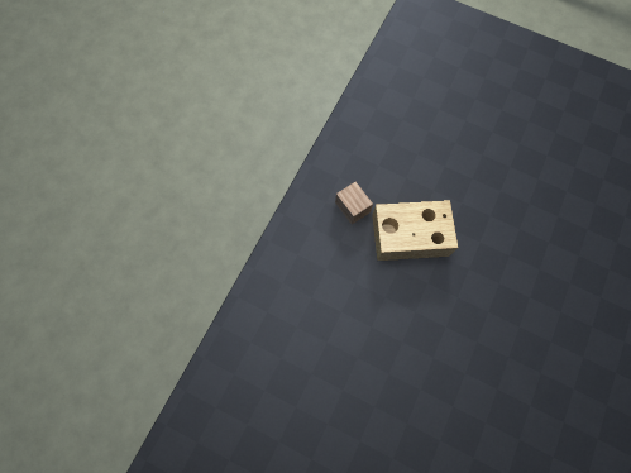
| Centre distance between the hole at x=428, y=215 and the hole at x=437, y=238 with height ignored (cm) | 4.2 centimeters |
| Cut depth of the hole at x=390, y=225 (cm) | 3.2 centimeters |
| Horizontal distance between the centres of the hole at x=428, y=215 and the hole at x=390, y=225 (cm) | 6.9 centimeters |
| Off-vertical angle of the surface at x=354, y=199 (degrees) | 90° |
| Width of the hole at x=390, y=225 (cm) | 2.8 centimeters |
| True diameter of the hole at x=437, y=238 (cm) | 2.2 centimeters |
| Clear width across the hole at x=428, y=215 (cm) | 2.3 centimeters |
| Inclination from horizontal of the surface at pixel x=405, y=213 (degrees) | 0° |
